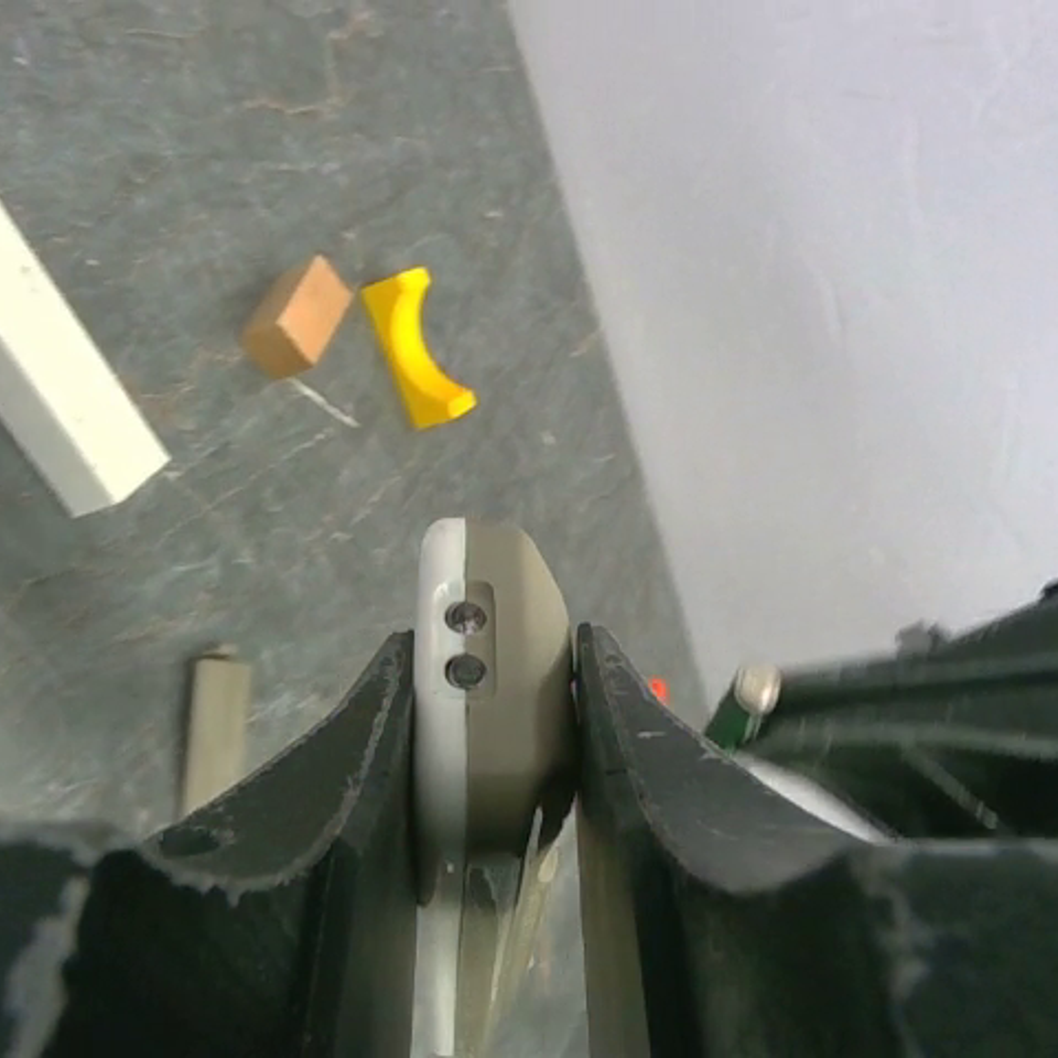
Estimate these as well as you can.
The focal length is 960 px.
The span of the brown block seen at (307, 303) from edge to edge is 3.0 cm.
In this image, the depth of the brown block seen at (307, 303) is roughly 39.5 cm.
